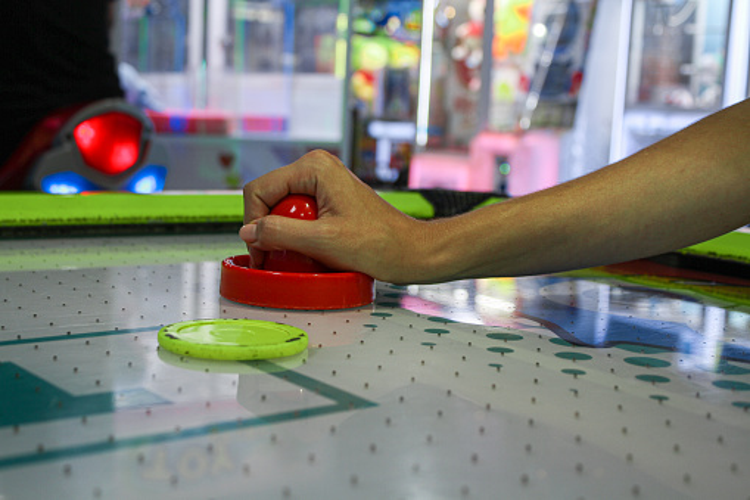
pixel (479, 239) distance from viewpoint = 77 cm
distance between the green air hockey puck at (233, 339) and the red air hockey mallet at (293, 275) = 12 cm
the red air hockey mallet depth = 79 cm
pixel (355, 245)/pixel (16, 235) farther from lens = Pixel (16, 235)
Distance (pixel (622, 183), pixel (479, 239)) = 10 cm
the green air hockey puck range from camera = 68 cm
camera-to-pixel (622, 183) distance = 74 cm
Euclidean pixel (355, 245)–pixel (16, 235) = 43 cm
